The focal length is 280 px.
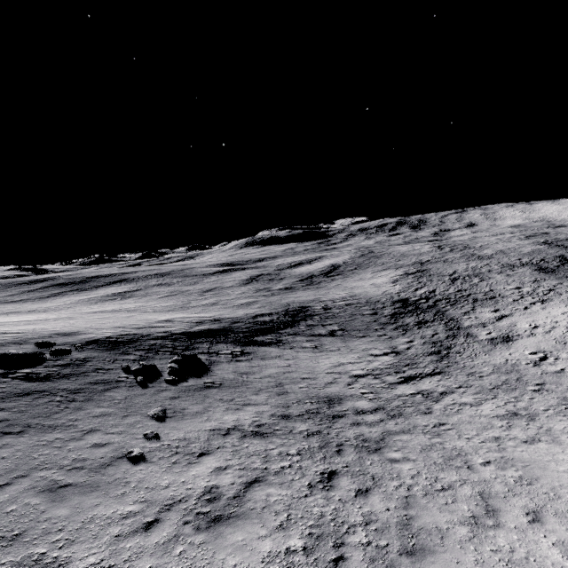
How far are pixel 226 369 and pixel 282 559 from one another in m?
12.6

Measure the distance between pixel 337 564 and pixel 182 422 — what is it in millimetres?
7579

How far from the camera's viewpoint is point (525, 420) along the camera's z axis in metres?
12.3

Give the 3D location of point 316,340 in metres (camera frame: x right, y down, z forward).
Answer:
(2.88, 5.01, 25.25)

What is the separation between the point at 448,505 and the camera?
7.48m

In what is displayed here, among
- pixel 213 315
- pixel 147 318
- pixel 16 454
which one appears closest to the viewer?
pixel 16 454

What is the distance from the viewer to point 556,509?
290 inches

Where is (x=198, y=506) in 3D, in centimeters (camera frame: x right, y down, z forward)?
(-213, 554, 707)

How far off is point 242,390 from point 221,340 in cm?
977

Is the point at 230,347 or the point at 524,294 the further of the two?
the point at 524,294

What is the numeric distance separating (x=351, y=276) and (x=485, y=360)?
3939cm

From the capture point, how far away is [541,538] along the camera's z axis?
6.53 m

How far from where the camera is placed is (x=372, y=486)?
26.6ft

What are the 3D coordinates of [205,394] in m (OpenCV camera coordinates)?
(-3.91, 5.50, 14.12)

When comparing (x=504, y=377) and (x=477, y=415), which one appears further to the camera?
(x=504, y=377)

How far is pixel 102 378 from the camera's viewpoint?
1470cm

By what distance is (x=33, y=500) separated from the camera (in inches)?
269

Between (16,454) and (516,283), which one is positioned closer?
(16,454)

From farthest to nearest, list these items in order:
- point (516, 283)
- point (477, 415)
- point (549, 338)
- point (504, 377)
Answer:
point (516, 283) → point (549, 338) → point (504, 377) → point (477, 415)

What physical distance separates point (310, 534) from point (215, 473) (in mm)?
3267

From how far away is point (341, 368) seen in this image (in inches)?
746

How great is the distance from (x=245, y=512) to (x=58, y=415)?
854cm

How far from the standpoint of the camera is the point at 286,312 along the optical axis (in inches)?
1369
